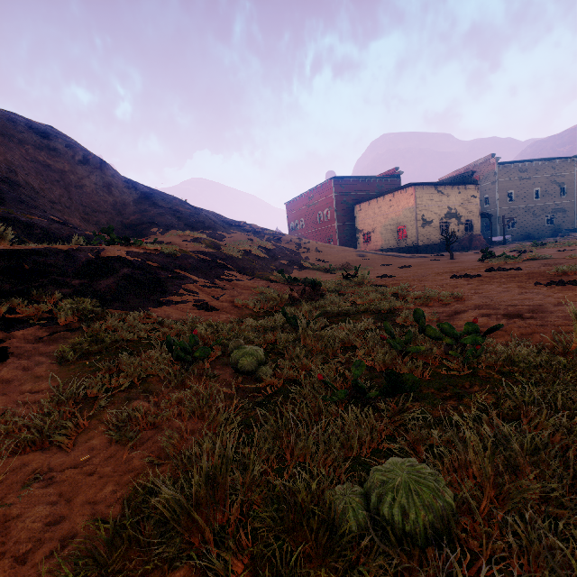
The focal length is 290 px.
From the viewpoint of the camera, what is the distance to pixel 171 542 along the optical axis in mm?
1077

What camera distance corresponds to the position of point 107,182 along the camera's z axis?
55.5 feet

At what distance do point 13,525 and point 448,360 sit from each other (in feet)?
10.3

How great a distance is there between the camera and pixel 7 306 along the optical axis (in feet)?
11.8

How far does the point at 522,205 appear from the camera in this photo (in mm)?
42094

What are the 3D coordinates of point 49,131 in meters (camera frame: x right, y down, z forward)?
(-13.13, -8.63, 15.82)

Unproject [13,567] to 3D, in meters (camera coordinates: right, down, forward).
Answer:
(-1.10, 1.11, 1.15)

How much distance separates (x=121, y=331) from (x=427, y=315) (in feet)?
14.0

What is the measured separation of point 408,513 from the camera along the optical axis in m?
1.01

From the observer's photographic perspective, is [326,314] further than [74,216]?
No

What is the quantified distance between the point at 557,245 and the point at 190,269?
2305 centimetres

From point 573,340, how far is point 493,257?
12.2 m

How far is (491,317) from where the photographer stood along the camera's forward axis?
13.1 ft

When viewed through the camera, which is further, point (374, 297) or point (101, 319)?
point (374, 297)

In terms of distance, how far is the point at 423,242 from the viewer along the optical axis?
99.4ft

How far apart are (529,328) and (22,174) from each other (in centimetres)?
1684

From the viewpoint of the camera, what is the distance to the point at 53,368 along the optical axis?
287cm

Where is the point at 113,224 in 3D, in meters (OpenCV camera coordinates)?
(-9.16, -3.37, 15.06)

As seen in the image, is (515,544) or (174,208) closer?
(515,544)

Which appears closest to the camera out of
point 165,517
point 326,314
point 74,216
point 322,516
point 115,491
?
point 322,516

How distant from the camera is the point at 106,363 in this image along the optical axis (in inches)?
113

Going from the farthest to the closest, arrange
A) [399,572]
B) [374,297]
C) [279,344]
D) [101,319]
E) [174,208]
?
[174,208] > [374,297] > [101,319] > [279,344] > [399,572]

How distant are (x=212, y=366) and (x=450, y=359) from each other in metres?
2.37
